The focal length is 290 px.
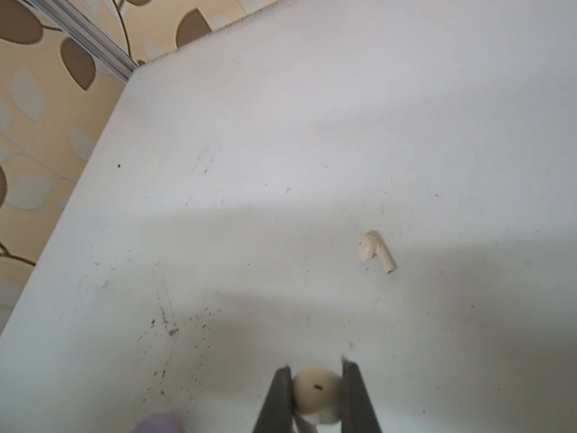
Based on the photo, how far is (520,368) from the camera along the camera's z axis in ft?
0.461

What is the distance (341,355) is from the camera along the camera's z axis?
7.50 inches

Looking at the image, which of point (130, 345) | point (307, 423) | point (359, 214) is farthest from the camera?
point (130, 345)

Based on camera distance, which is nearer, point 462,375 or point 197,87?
point 462,375

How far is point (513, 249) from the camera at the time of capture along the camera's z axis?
16.2 centimetres

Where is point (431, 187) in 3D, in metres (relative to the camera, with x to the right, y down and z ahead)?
(0.105, -0.020, 0.203)

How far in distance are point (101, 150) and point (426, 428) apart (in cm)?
59.4

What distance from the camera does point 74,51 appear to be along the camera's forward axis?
0.607m

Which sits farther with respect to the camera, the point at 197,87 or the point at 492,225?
the point at 197,87

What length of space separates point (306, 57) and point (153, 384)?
35.3 cm

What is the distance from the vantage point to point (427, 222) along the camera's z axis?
0.195m

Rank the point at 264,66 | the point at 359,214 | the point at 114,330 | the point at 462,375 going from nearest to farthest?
the point at 462,375 → the point at 359,214 → the point at 114,330 → the point at 264,66

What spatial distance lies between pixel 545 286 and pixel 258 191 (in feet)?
0.765

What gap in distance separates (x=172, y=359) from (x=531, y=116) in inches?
13.13

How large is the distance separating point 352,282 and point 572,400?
0.125 meters

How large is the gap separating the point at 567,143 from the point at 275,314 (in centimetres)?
22.7

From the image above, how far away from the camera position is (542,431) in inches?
5.04

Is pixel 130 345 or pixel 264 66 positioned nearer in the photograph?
pixel 130 345

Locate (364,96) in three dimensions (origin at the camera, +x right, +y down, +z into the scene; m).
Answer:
(0.074, -0.108, 0.274)

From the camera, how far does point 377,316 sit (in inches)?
7.41

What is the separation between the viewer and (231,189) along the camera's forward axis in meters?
0.318

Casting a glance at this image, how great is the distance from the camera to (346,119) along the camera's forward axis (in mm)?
273

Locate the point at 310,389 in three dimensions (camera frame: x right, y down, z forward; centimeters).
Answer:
(0.7, 4.6, 8.3)
